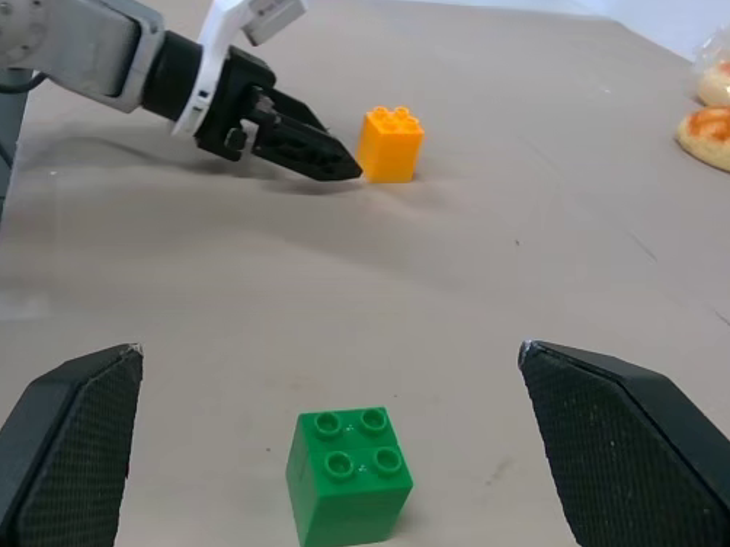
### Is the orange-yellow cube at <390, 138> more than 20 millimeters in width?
Yes

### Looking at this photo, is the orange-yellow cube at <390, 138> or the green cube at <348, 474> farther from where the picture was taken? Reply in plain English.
The orange-yellow cube is further.

